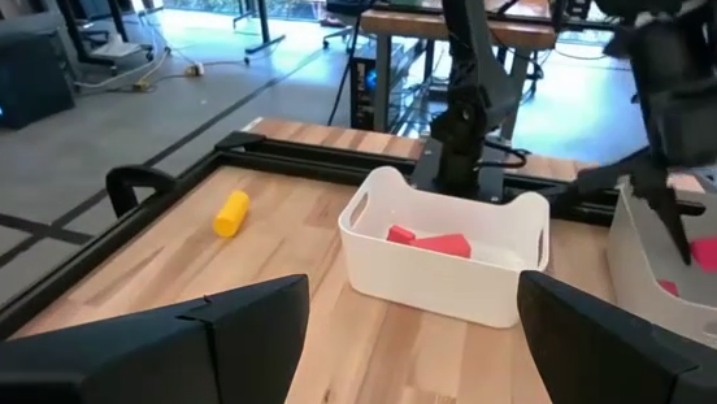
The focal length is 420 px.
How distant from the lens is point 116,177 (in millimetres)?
573

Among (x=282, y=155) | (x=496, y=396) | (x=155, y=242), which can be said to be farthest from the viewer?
(x=282, y=155)

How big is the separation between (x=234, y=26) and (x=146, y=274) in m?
4.84

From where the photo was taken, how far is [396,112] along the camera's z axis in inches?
98.68

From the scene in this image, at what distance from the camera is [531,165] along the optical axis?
0.65 metres

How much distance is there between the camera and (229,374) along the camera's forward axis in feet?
0.21

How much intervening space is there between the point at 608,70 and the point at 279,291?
435.8 cm

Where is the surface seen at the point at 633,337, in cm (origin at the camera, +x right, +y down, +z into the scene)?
(4.5, 2.2, 6.6)

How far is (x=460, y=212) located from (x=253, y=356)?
1.408ft

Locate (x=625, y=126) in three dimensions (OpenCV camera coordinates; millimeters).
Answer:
(1741, -492, 2676)

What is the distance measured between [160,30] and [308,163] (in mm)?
4631

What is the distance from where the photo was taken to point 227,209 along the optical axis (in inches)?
20.52

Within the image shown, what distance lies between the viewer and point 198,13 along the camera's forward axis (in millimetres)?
4790

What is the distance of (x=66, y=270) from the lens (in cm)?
44.3

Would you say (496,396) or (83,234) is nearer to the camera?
(496,396)

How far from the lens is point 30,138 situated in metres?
2.67

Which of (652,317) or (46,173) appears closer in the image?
(652,317)

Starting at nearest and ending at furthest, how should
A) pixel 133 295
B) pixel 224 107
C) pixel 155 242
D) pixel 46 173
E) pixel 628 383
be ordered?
pixel 628 383, pixel 133 295, pixel 155 242, pixel 46 173, pixel 224 107

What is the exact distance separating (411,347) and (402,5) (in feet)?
5.82

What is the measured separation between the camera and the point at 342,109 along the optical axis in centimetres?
304.7

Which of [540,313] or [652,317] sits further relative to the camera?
[652,317]

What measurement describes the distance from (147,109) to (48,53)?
2.216ft

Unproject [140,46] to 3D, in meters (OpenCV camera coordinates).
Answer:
(-1.931, -1.383, 3.839)
